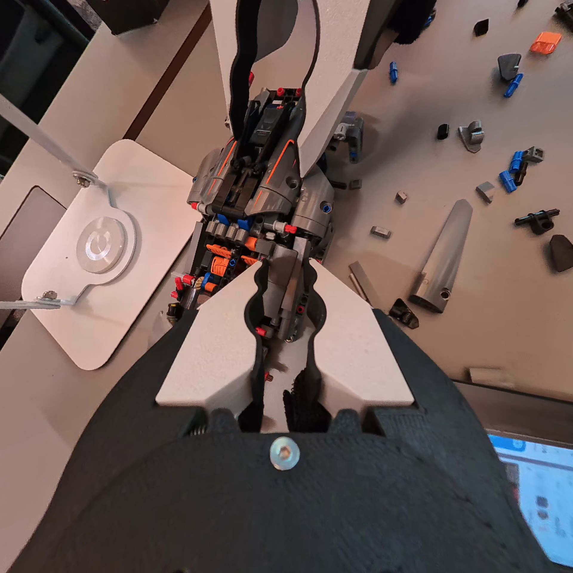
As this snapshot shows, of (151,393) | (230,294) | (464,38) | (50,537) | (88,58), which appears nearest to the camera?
(50,537)

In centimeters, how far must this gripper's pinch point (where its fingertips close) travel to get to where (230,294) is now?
5.8

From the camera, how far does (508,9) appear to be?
0.636ft

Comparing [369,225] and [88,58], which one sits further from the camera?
[88,58]

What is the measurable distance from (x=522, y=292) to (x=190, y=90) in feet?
1.200

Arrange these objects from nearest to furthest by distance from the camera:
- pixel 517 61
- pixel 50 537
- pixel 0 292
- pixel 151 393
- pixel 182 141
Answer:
1. pixel 50 537
2. pixel 151 393
3. pixel 517 61
4. pixel 182 141
5. pixel 0 292

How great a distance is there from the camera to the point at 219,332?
0.273ft

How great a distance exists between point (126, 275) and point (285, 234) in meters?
0.190

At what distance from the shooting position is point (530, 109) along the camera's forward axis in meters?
0.179

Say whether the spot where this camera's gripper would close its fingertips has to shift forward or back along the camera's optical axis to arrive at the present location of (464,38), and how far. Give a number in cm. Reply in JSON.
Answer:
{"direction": "forward", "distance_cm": 4.8}

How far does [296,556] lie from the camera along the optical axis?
37 mm

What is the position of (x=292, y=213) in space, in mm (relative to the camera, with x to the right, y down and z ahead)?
(4, -51, 167)

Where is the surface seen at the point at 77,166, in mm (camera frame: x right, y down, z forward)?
(-211, -121, 243)

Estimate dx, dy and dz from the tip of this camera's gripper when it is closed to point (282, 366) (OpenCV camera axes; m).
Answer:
(-0.003, 0.081, 0.046)

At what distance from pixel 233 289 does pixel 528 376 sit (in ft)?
0.642

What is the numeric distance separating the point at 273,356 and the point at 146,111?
1.040ft

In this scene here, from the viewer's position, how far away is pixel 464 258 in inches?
6.93

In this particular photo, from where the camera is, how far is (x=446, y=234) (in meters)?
0.176

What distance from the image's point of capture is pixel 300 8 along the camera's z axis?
24.8 centimetres

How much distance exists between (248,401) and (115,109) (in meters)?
0.392

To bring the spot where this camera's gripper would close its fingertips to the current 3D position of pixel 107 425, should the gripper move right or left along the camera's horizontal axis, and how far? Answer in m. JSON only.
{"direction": "left", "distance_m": 0.043}

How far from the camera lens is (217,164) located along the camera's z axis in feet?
0.570

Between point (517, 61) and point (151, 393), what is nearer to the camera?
point (151, 393)

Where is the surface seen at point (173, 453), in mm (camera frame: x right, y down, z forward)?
(-23, 34, 49)

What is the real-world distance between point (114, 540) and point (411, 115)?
0.280 meters

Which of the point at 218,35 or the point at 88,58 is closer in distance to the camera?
the point at 218,35

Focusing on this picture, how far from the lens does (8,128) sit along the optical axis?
0.749 meters
